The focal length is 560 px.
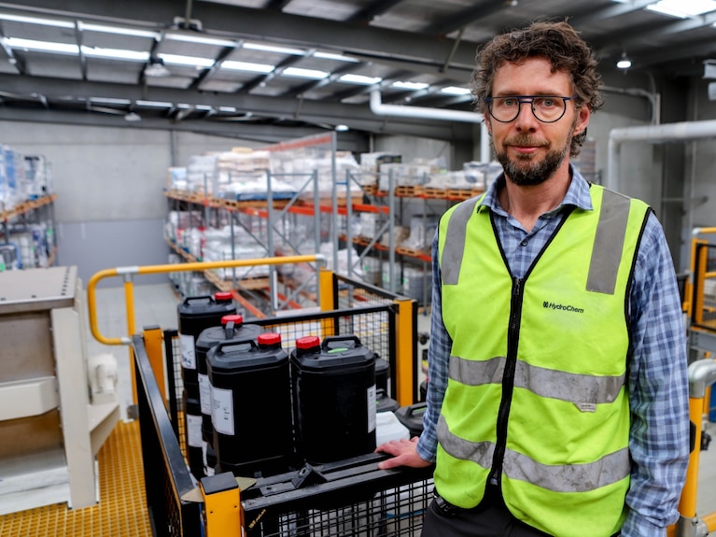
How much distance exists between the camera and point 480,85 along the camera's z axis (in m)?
1.52

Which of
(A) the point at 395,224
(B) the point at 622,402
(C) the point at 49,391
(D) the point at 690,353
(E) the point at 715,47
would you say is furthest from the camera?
(A) the point at 395,224

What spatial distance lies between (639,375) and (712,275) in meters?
5.57

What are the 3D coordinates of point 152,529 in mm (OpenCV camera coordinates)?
(-867, 1101, 2383)

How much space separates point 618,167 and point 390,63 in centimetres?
528

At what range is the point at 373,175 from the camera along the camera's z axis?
10995 mm

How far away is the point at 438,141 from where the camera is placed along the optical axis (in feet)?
50.5

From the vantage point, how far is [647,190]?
11.0 meters

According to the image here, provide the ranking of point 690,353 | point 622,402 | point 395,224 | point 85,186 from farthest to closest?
point 85,186, point 395,224, point 690,353, point 622,402

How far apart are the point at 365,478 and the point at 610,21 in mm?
8033

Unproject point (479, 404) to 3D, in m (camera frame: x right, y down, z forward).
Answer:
(0.30, 0.33, 1.36)

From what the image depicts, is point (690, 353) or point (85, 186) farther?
point (85, 186)

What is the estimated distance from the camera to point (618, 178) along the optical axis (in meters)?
10.5

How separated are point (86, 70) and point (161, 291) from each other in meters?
5.63

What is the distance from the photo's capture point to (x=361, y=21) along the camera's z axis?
724cm

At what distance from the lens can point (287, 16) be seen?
683cm

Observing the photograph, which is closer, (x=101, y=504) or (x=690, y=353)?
(x=101, y=504)

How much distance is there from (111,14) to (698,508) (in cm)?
715

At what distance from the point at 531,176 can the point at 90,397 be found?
104 inches

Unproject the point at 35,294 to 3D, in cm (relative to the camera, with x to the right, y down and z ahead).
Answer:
(-146, 12, 256)

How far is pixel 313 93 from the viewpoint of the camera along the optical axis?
12.9 m

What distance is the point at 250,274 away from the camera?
309 inches

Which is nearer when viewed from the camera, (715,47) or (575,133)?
(575,133)
